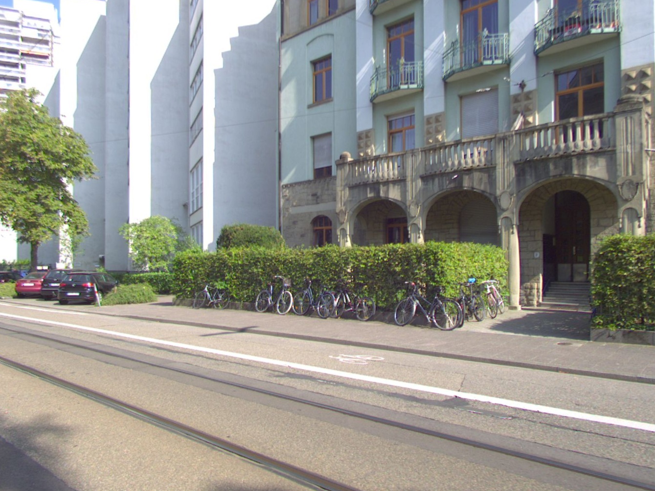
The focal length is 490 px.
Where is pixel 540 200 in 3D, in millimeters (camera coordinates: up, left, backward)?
(1344, -6602, -15507)

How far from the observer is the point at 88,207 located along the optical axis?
43.6m

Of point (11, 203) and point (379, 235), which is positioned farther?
point (11, 203)

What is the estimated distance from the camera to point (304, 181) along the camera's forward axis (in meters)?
22.6

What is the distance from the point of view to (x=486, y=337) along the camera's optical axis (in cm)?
1003

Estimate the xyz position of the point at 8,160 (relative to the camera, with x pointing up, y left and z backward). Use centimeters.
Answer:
(466, 1795, -2680)

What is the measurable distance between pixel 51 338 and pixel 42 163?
2213cm

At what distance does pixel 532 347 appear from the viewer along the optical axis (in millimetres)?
8866

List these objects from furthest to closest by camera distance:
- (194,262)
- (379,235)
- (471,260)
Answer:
(379,235) → (194,262) → (471,260)

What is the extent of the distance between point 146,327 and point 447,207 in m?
10.7

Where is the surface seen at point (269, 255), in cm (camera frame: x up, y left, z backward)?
(-30, 186, -1549)

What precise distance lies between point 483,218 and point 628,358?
9431 mm

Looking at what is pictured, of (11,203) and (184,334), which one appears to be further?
(11,203)

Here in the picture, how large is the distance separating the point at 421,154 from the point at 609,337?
883 centimetres

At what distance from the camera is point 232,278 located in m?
16.6

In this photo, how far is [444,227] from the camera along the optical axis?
17.5 meters

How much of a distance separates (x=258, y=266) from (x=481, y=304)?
273 inches

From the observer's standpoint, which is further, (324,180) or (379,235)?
(324,180)

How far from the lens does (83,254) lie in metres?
43.2

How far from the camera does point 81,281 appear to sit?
67.9 ft

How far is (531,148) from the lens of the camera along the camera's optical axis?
46.7ft

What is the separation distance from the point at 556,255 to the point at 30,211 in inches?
1033

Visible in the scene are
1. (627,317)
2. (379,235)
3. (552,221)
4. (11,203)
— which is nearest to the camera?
(627,317)
